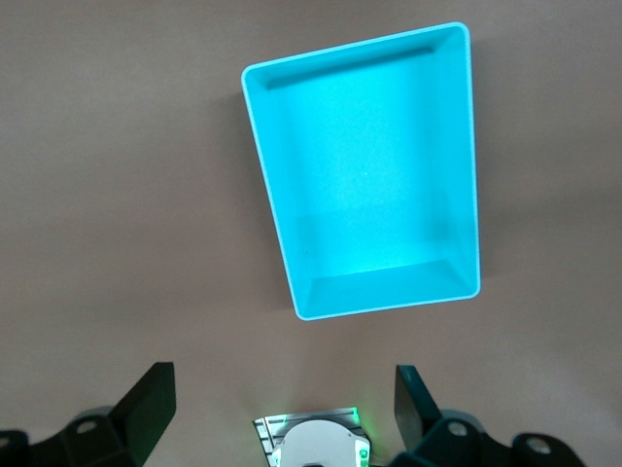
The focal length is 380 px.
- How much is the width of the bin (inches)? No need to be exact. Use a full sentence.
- The bin measures 10 in across.
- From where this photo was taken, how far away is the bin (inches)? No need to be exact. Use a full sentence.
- The camera's distance to the bin comes out to 21 in.
